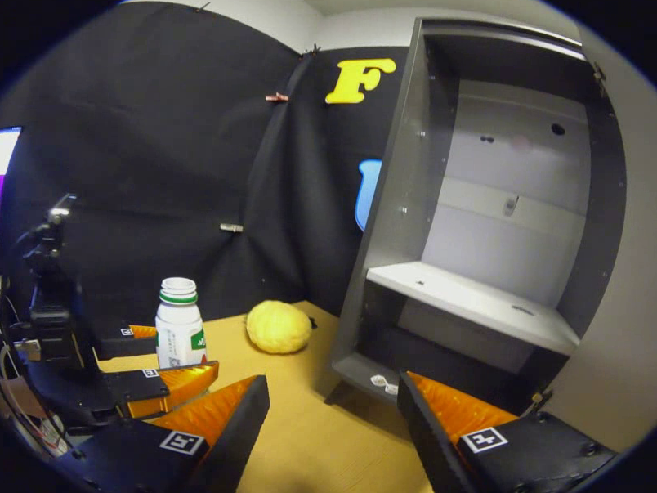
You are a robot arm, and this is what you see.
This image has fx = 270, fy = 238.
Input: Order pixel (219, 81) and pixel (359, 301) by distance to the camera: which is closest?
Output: Pixel (359, 301)
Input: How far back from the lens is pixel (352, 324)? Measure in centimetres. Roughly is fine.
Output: 39 cm
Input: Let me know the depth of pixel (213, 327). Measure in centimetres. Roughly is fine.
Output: 60 cm
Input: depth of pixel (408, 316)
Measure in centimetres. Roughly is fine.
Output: 57 cm
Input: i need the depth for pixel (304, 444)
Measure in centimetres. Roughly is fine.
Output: 31 cm
